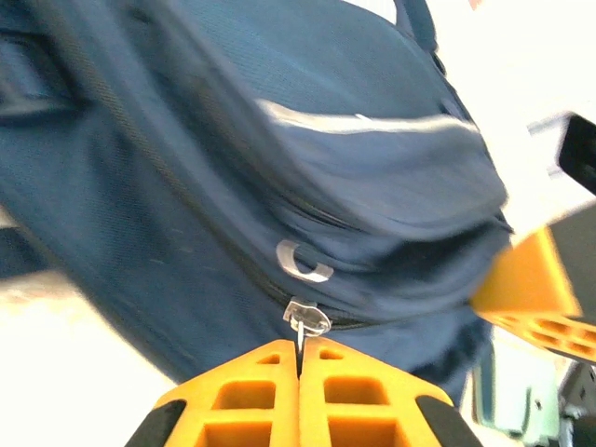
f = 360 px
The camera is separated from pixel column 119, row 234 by 15.7 centimeters.
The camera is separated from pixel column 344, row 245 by 11.6 centimeters.
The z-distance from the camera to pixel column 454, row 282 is 13.5 centimeters.
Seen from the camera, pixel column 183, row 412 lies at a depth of 6.1 centimeters.
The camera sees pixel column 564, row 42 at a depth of 50.1 centimeters.
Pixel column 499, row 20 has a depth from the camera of 54.8 centimeters.
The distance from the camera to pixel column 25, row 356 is 16.3 centimeters.
